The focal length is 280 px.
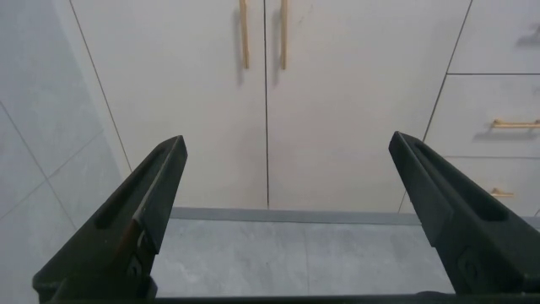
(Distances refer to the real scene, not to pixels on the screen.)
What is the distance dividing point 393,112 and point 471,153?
0.922 ft

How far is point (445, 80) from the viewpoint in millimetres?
639

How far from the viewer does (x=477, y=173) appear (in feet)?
2.618

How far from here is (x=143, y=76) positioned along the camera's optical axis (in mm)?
646

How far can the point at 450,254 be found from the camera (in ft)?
0.284

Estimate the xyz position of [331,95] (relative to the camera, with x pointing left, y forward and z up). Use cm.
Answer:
(-14.9, 66.7, 14.4)

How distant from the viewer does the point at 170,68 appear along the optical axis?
2.084 ft

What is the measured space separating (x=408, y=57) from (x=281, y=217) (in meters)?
0.636

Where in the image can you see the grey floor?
[287,252]

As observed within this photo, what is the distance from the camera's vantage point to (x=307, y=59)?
619 mm

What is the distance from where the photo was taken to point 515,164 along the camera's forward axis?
77.5 cm

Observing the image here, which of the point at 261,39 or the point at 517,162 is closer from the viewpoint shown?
the point at 261,39

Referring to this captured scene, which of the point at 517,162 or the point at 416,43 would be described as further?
the point at 517,162

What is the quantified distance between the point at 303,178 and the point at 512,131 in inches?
22.51

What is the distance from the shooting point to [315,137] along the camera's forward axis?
28.99 inches

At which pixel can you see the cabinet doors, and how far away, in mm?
(338, 110), 688 mm

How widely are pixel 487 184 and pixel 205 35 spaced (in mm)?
897

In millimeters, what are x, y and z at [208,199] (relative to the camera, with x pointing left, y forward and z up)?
(196, 881, -144)

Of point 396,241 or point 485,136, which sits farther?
point 396,241
